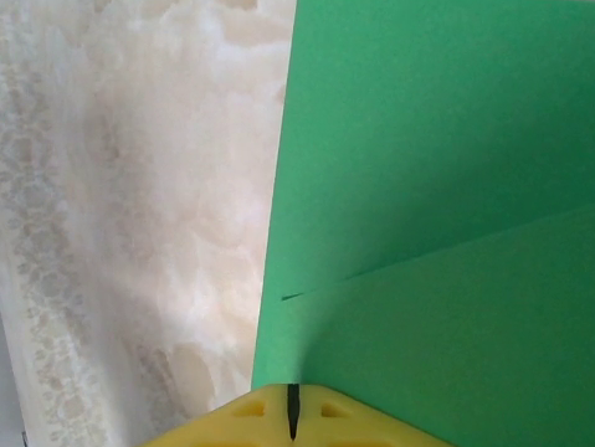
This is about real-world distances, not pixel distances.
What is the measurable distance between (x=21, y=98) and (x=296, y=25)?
23.5 centimetres

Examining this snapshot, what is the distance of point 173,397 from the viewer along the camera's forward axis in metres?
0.158

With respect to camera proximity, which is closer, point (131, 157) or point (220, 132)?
point (220, 132)

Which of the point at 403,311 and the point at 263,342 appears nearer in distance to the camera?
the point at 403,311

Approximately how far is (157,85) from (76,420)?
0.262m

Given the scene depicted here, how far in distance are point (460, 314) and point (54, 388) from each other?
36.5cm

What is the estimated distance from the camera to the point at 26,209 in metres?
0.306

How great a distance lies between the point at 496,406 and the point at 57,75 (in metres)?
0.198

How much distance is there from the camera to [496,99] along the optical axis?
5.7 centimetres

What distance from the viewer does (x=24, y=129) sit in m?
0.268

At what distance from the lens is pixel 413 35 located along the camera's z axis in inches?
2.48

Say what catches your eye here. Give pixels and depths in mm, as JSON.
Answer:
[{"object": "paper", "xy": [455, 148], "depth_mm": 62}]

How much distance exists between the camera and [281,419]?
0.250 ft

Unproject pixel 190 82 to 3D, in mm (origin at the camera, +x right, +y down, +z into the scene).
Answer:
(-24, -32, 111)

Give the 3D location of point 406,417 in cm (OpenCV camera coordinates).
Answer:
(1.7, 3.0, 7.5)

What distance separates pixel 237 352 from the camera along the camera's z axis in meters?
0.118

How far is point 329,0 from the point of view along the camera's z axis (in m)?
0.072

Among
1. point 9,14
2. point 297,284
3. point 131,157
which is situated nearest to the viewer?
point 297,284
